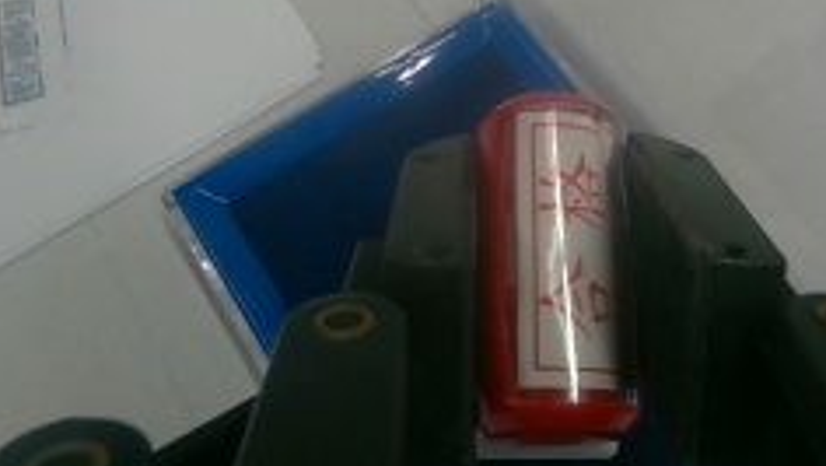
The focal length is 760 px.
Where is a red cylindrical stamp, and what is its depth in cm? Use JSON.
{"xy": [558, 390], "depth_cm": 8.2}
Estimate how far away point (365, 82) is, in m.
0.16
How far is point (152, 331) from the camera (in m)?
0.16
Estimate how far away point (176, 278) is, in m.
0.16
